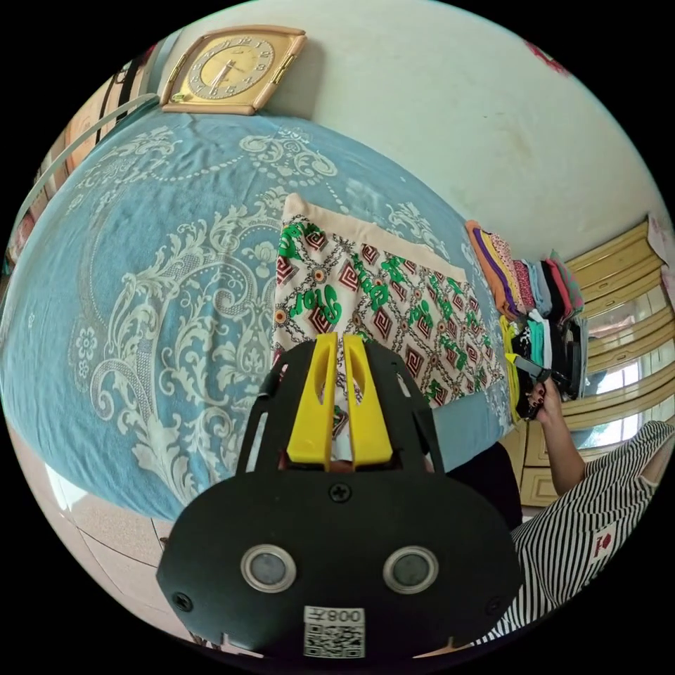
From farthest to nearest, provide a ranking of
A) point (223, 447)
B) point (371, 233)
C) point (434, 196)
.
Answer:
1. point (434, 196)
2. point (371, 233)
3. point (223, 447)

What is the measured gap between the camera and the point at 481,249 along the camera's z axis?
864 mm

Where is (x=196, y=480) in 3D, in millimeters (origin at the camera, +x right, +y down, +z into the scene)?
(-198, 189, 189)

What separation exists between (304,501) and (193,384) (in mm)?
265

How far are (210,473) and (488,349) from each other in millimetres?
846

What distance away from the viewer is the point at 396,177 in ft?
2.199

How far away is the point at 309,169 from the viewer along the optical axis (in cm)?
44.1

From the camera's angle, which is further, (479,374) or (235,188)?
(479,374)

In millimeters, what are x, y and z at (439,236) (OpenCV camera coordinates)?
(418, -451, 699)

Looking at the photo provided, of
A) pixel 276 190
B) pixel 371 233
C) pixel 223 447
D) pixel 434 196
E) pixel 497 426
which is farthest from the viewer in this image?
pixel 434 196

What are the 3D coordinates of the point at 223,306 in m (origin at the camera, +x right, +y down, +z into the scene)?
(-0.181, -0.057, 0.273)

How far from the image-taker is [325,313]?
34.8cm

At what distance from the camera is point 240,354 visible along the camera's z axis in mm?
272

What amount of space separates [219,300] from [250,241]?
13.4 cm

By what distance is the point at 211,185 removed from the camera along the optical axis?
29.4 centimetres

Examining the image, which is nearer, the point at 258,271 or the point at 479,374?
the point at 258,271

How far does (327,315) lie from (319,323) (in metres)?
0.025

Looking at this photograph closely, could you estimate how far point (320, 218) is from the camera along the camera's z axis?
0.388 m

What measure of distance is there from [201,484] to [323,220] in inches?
21.04

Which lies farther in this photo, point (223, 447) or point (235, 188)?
point (235, 188)

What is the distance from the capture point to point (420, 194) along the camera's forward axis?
73.8 cm

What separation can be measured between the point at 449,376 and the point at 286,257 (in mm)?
475

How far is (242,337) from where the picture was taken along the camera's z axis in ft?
0.914
